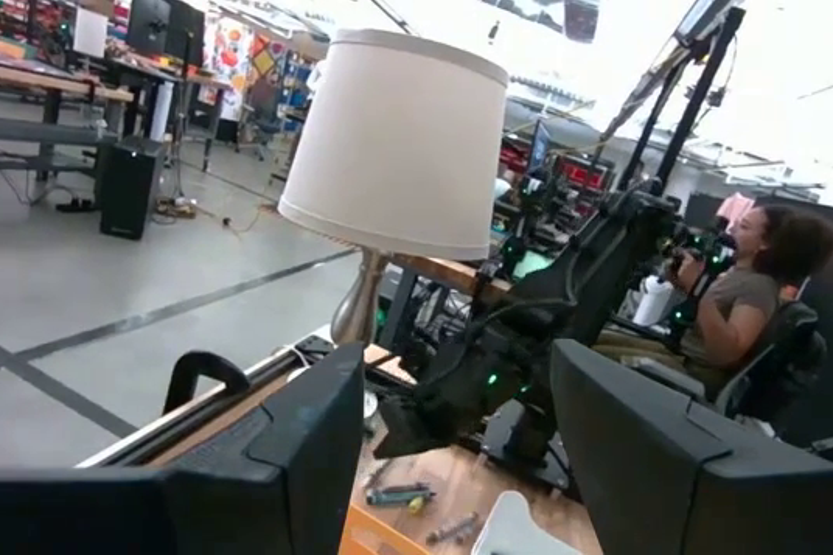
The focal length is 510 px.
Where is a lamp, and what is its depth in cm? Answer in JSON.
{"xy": [387, 190], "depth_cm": 49.9}
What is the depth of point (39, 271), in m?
2.532
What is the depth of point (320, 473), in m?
0.071
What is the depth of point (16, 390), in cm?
170.9
